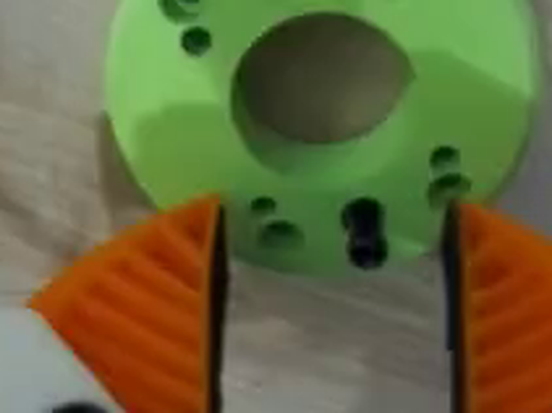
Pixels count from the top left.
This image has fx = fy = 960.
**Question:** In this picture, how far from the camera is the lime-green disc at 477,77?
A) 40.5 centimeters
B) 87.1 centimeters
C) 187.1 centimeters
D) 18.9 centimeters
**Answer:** D

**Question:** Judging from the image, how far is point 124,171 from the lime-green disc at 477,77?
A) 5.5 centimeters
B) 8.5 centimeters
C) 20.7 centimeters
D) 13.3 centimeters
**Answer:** B

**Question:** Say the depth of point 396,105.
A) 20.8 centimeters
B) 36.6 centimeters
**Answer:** A

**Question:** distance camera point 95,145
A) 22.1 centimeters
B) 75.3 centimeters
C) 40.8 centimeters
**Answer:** A

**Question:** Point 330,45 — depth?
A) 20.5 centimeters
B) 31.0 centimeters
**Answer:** A

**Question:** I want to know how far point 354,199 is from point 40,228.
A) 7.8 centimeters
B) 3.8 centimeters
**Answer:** A

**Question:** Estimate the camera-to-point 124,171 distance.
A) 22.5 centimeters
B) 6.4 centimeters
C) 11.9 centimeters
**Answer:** A

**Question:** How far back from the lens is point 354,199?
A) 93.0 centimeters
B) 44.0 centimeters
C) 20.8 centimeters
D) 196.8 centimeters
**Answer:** C

